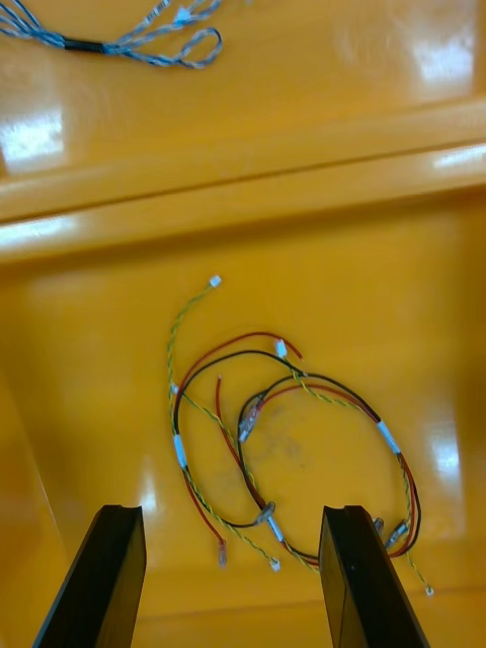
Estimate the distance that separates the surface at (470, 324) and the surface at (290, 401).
~0.112 m.
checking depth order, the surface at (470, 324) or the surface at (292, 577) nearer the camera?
The surface at (470, 324).
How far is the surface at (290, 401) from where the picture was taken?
~0.241 m.
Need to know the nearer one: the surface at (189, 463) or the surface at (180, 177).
The surface at (180, 177).
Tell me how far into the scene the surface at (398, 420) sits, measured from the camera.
~0.243 m.
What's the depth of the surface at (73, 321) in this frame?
~0.232 m.
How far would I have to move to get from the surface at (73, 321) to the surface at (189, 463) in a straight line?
~0.113 m.
